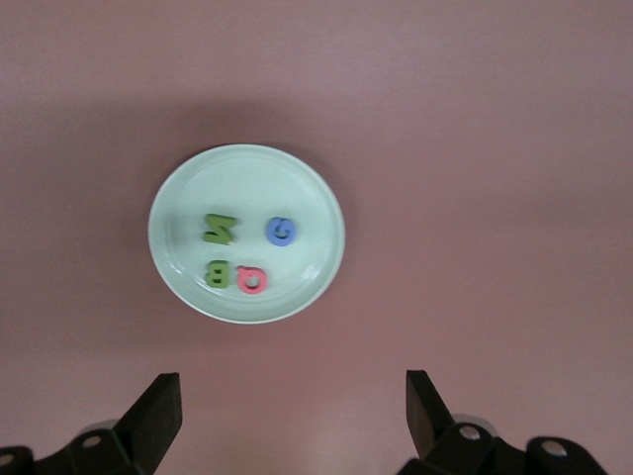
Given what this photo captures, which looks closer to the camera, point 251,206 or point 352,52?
point 352,52

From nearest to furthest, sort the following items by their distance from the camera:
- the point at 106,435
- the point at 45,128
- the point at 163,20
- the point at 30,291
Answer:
the point at 106,435
the point at 163,20
the point at 45,128
the point at 30,291

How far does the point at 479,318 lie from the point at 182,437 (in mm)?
424

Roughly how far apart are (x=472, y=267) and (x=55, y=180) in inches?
18.12

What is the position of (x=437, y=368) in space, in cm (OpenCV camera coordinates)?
(15.8, 17.2, 50.7)

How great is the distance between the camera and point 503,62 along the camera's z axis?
373mm

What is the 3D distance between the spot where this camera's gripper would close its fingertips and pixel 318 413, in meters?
0.396

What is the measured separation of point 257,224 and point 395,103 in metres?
0.187

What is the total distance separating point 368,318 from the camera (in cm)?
46.8

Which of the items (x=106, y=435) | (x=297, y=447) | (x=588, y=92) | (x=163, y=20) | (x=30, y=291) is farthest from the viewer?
(x=297, y=447)

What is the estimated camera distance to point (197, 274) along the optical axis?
420mm

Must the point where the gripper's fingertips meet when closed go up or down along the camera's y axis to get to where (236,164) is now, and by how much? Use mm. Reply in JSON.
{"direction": "up", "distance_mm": 134}

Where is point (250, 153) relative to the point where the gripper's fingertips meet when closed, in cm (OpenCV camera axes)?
(-5.6, -14.3, 21.1)

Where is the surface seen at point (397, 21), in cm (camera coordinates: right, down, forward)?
(7.2, -20.2, 35.2)

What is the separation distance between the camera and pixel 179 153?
379 millimetres

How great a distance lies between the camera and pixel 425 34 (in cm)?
35.8

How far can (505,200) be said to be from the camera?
1.400 ft

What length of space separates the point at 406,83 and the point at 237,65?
0.534 ft

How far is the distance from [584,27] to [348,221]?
0.970 feet

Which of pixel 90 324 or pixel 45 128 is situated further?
pixel 90 324

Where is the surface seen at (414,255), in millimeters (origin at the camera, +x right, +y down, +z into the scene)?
(111, 19, 442)

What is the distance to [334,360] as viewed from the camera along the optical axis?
487 mm

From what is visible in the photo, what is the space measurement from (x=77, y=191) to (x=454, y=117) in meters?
0.390

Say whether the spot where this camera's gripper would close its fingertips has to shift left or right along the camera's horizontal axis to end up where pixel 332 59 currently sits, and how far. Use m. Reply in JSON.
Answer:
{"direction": "right", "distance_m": 0.024}

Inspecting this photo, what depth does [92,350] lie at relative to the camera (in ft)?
1.487

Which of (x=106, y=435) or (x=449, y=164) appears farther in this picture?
(x=449, y=164)

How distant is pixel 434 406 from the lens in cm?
11.8
